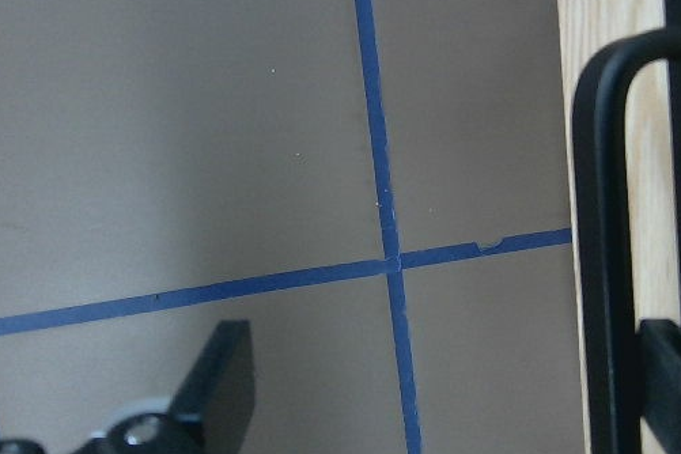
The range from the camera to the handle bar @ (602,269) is 13.8 cm.
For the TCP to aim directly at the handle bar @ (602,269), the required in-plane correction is 3.4 cm to the right and 2.4 cm up.
